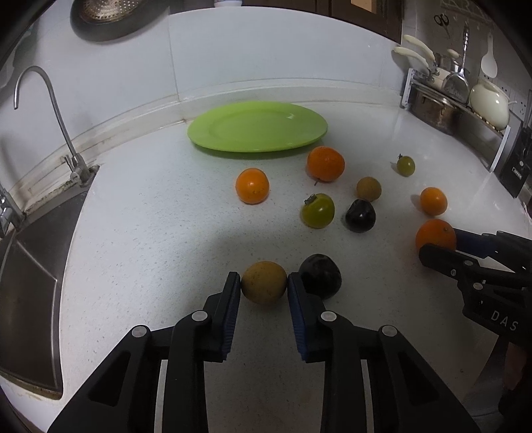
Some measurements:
With the tan round fruit at (263, 281) as the destination, does the green plate at (258, 126) travel closer to the camera or farther from the camera?

closer

Is the green tomato at (318, 210) too wide for fingers limited to a 0.6 inches opening? Write 1 for yes and 0 for no.

1

The green tomato at (318, 210) stays put; to reach it, must the green plate at (258, 126) move farther from the camera or closer to it?

closer

Going by the picture alone, is the green plate at (258, 126) up or down from the green tomato at (318, 210)? One word.

up

The green plate at (258, 126) won't move. To reach it, does the tan round fruit at (263, 281) go up or down in the image?

up

Along the camera's depth axis, is the green plate at (258, 126) farther or closer than the dark plum?

farther

